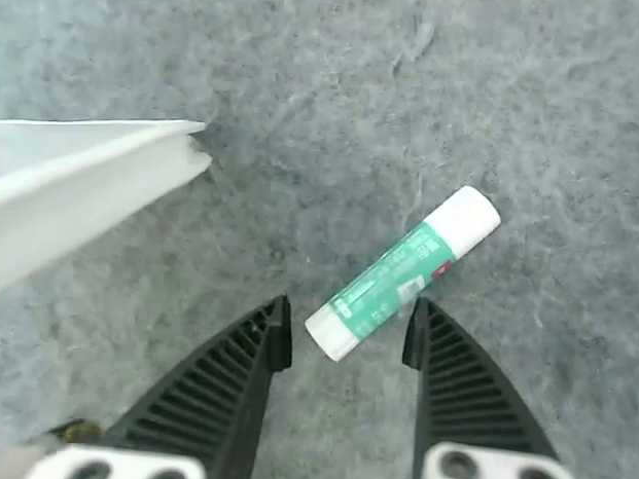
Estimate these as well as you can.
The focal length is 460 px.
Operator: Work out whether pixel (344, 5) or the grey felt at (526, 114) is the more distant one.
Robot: Pixel (344, 5).
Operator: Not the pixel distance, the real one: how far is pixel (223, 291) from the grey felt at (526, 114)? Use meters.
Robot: 0.147 meters.
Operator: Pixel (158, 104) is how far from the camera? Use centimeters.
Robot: 23.6 centimeters.
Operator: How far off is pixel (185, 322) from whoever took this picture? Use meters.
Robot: 0.200 meters.
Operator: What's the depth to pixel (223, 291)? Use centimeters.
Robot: 19.9 centimeters.
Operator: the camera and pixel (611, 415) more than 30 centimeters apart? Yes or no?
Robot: No.
